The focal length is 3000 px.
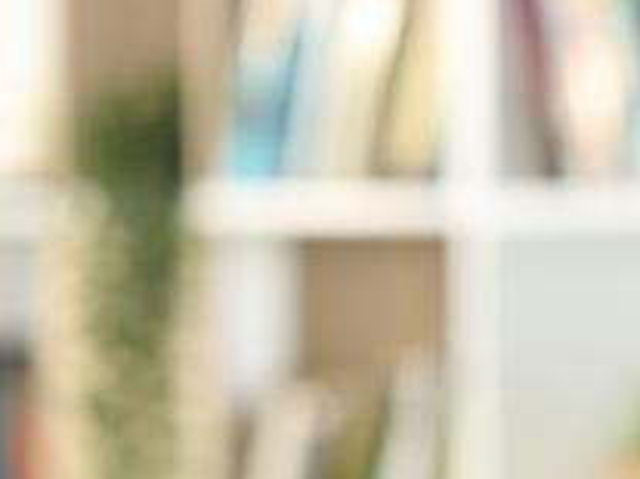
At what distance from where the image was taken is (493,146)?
132 inches

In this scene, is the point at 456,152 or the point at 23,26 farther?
the point at 23,26

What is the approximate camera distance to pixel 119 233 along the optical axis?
370cm

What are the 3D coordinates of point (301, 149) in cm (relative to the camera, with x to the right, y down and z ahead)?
(-2, -11, 364)

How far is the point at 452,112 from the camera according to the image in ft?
11.2

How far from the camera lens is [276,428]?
370 centimetres

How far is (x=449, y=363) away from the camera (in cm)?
357

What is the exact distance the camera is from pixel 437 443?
3.51 metres

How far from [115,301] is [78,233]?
125 millimetres

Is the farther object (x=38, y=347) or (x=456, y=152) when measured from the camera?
(x=38, y=347)

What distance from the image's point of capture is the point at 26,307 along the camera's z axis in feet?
14.2

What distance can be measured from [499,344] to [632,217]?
0.23 m

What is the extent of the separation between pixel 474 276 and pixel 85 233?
61cm

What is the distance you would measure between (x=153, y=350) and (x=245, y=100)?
33 cm

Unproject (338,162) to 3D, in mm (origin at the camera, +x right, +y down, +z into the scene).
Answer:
(22, -92, 3602)

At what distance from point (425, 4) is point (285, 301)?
1.71 ft

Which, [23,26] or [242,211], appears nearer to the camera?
[242,211]

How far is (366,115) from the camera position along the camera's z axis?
11.8 ft

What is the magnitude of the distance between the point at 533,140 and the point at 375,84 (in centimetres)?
27

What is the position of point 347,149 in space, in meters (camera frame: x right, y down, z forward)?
(0.03, -0.11, 3.60)

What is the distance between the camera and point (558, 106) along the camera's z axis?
3338 mm
